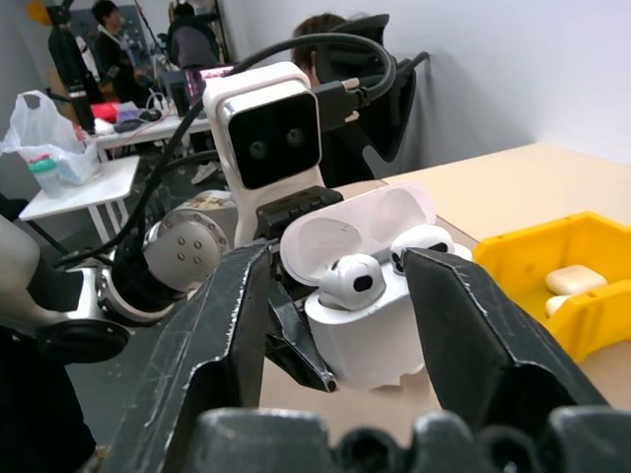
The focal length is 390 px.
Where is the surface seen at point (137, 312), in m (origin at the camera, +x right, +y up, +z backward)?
(-0.136, -0.060, -0.303)

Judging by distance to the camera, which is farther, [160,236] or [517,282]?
[517,282]

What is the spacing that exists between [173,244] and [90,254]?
0.293ft

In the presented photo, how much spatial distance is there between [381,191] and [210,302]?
0.315 ft

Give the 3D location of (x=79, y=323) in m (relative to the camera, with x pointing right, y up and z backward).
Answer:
(-0.174, -0.066, -0.290)

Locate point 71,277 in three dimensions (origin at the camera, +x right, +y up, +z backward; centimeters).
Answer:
(-18.6, -3.2, -30.0)

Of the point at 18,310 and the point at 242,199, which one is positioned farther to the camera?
the point at 18,310

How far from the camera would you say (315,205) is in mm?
177

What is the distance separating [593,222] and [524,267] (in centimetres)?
8.5

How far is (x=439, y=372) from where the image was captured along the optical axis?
0.081 m

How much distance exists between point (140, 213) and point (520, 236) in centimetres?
33.8

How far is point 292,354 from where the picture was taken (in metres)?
0.124

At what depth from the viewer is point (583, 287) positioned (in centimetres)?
37.2

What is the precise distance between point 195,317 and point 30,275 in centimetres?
26.7

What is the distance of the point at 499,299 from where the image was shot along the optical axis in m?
0.068

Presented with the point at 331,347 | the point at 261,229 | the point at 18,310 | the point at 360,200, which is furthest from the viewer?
the point at 18,310

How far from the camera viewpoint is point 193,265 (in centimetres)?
26.9

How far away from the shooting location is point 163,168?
9.34 inches

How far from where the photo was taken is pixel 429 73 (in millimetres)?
1138

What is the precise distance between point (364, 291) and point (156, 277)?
8.40 inches

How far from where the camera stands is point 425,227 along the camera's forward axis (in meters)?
0.135

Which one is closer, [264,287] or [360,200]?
[264,287]

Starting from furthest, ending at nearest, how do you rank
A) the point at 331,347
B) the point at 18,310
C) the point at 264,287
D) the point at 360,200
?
the point at 18,310 → the point at 360,200 → the point at 331,347 → the point at 264,287
